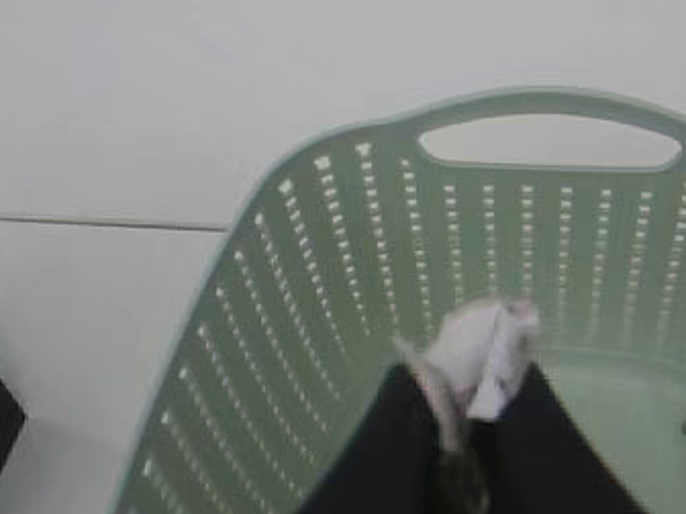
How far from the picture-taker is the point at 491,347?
11.2 cm

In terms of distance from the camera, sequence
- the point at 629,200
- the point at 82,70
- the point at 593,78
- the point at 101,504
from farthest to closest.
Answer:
the point at 82,70, the point at 593,78, the point at 101,504, the point at 629,200

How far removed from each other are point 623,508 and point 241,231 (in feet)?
0.557

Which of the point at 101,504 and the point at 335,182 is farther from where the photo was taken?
the point at 101,504

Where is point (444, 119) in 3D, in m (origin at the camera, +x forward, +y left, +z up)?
(0.255, -0.026, 0.035)

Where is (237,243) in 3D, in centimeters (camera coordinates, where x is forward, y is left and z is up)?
(24.4, 2.5, 0.3)

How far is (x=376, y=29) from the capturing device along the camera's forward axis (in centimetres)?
42.6

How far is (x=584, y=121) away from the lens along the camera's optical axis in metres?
0.375

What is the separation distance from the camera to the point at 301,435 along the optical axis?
0.928 feet

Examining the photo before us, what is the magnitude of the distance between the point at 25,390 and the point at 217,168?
10.4cm

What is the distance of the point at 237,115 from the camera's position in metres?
0.405

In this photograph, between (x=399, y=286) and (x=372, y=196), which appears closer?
(x=372, y=196)

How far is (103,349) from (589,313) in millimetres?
159

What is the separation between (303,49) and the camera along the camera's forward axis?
424mm

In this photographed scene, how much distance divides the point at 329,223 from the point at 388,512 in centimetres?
18.6

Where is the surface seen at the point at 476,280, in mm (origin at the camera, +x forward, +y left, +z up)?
(292, -39, -7)

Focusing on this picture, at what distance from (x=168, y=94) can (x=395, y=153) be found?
0.593ft

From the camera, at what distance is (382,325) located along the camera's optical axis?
0.990 ft

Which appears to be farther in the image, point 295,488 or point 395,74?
point 395,74

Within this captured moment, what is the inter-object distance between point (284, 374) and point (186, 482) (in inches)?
2.04

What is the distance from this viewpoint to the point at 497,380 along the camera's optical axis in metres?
0.108

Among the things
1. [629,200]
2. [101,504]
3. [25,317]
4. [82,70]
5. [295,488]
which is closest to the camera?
[629,200]

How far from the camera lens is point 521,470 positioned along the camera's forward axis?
9.2cm
